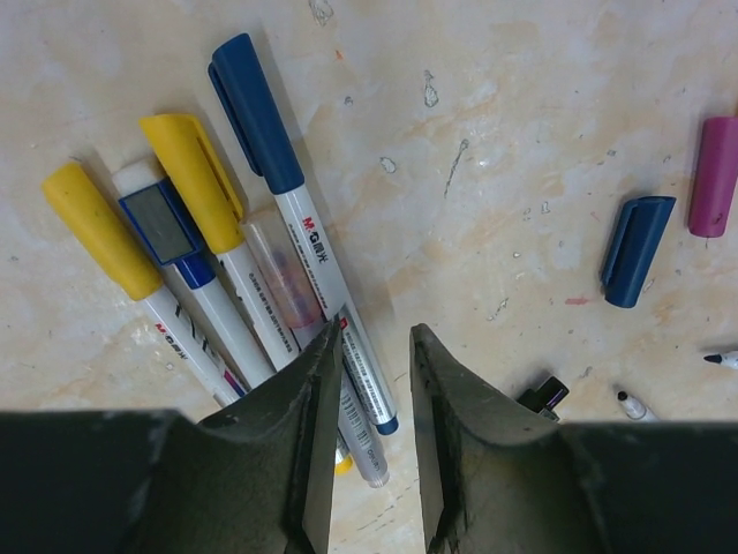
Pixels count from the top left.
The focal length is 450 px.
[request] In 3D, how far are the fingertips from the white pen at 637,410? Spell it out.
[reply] Five inches
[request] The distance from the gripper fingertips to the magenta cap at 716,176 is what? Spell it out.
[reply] Five inches
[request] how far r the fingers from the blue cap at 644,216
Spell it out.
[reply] Four inches
